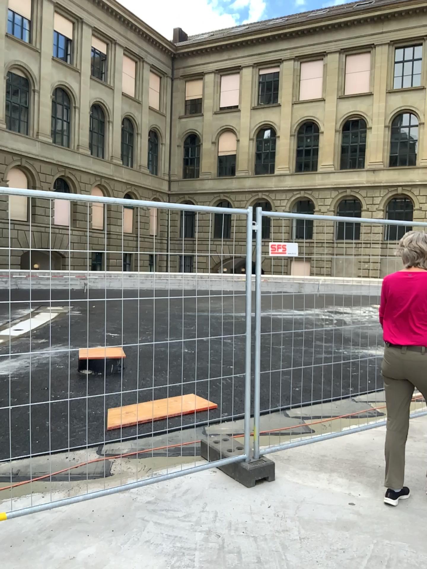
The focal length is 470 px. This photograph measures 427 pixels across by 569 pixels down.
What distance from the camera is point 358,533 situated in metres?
2.76

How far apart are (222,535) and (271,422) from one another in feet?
6.36

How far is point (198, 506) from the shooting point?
120 inches

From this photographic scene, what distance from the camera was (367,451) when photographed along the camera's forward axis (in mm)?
3947

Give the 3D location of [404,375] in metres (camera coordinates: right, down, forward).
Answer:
(1.23, 0.60, 3.07)

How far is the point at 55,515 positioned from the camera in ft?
9.51

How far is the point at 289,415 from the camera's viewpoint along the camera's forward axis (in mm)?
4785

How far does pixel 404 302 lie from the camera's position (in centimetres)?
308

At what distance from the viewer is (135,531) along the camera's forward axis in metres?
2.76

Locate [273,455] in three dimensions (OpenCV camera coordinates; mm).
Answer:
(481, 1406, 3857)

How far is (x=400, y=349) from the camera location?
122 inches

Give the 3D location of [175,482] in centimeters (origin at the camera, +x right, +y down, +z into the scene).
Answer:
(-28, 142, 337)

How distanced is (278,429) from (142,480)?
5.11 ft

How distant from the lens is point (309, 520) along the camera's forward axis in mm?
2898
